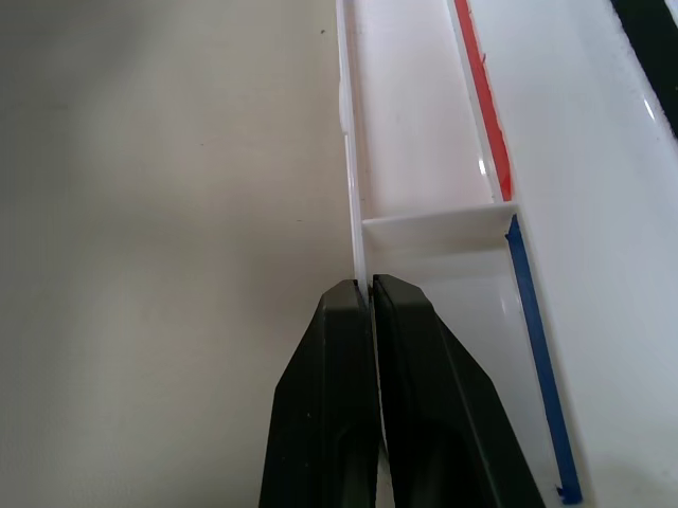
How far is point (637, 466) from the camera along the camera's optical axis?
82mm

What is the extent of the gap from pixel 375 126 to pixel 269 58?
4.9 cm

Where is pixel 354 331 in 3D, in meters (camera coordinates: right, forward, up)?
(0.003, 0.070, -0.013)

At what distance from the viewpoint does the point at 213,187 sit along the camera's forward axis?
0.132 meters

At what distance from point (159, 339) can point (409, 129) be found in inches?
3.81

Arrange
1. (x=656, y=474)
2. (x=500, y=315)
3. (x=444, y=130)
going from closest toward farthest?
(x=656, y=474)
(x=500, y=315)
(x=444, y=130)

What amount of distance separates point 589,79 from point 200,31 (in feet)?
0.430

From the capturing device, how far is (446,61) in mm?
138

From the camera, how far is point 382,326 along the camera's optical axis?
0.078 meters

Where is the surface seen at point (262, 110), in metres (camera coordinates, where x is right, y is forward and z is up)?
(-0.024, 0.142, 0.049)

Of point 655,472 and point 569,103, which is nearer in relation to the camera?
point 655,472

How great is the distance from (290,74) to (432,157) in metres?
0.060

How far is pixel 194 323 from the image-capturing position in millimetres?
118

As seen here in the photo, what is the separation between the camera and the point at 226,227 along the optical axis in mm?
128

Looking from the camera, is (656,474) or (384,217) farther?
(384,217)

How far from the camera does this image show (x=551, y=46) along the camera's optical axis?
0.129 meters

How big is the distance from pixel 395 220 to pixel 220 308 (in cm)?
5.5

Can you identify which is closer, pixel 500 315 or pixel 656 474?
pixel 656 474

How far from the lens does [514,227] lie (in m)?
0.108

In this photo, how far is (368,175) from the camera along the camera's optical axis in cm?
12.6

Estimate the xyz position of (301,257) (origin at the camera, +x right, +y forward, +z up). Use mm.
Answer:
(-9, 124, -1)

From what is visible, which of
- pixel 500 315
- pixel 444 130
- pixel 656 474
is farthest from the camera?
pixel 444 130

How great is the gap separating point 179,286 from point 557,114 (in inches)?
4.73
